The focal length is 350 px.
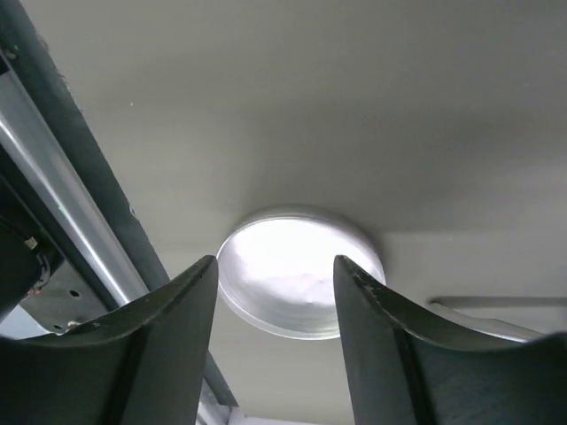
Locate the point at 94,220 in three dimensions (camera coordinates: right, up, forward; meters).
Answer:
(-0.113, -0.003, 0.206)

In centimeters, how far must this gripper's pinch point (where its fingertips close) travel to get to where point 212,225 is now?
4.6

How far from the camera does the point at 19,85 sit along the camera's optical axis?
0.160 metres

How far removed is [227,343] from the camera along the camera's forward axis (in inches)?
9.94

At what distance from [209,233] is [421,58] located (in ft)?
0.409

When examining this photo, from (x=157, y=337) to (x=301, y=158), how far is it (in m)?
0.092

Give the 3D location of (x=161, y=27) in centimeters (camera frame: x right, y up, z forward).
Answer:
(-4.3, 6.6, 12.0)

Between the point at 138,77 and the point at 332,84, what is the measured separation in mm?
75

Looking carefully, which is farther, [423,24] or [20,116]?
[20,116]

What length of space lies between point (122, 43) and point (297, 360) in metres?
0.222

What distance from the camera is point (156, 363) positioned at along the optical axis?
0.249ft

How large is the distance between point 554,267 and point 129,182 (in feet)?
0.670

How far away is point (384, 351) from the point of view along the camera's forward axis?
0.079 metres

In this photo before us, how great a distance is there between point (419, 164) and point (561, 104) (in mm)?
48

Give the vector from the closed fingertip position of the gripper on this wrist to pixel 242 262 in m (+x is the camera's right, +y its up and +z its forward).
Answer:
(-0.018, -0.005, 0.038)

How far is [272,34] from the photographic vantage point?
0.116 meters

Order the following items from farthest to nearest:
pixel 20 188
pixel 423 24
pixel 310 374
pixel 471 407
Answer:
pixel 310 374
pixel 20 188
pixel 423 24
pixel 471 407

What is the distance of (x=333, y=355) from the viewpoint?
0.785ft

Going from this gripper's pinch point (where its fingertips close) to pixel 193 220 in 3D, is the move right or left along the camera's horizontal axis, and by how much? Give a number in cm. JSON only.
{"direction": "left", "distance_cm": 4.2}

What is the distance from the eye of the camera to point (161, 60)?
0.419 feet

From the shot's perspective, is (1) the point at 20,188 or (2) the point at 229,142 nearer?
(2) the point at 229,142

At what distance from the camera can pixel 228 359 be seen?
0.268 metres

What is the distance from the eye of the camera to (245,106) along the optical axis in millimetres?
134

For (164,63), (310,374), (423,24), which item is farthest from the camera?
(310,374)

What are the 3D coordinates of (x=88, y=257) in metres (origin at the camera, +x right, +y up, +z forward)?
(-0.120, -0.026, 0.211)

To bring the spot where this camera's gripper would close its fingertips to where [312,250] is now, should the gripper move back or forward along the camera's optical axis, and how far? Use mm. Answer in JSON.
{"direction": "forward", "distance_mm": 24}
